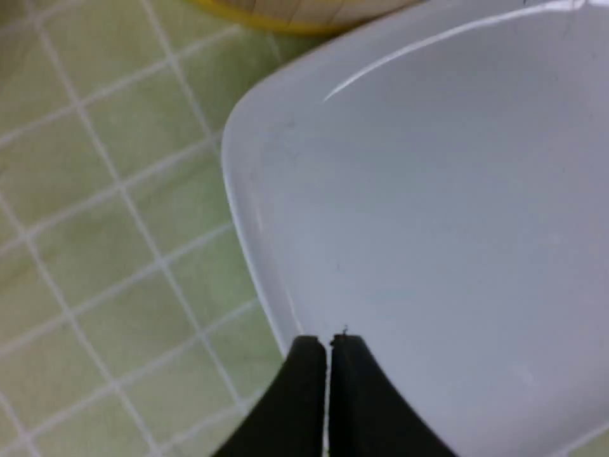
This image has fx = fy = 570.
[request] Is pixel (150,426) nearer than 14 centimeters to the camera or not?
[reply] nope
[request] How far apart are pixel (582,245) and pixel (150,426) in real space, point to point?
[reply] ~25.2 centimeters
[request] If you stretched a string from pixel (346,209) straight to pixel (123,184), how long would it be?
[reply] ~11.1 centimeters
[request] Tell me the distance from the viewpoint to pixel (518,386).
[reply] ~31.6 centimeters
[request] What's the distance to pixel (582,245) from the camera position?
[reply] ~31.9 centimeters
